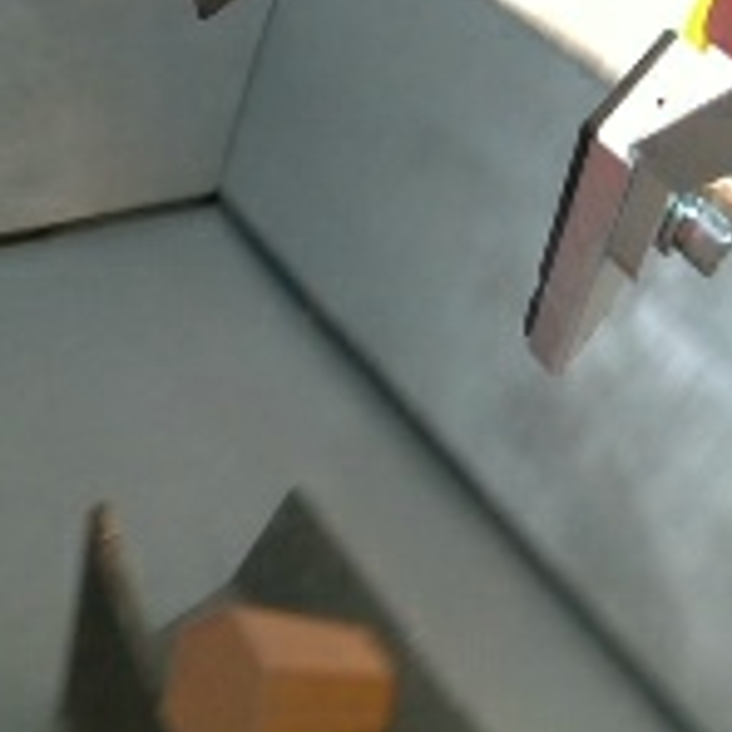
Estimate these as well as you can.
whether the point at (175, 81) is farther from the viewer than the point at (393, 729)
Yes
Find the distance between the point at (427, 71) and the camera. Answer in mm. Roughly is fine. Answer in a sentence.
The distance from the camera to the point at (427, 71) is 503 mm.
Given the point at (620, 2) and the point at (210, 452), return the one farther from the camera. Answer in a sentence.
Checking the point at (620, 2) against the point at (210, 452), the farther from the camera turns out to be the point at (620, 2).
What's the distance from my viewpoint to the point at (393, 185) (mm)? Roughly is fine. Answer in a sentence.
The distance from the camera to the point at (393, 185) is 483 mm.
Would you say the point at (635, 229) lies more than 200 mm from where the camera is?
No
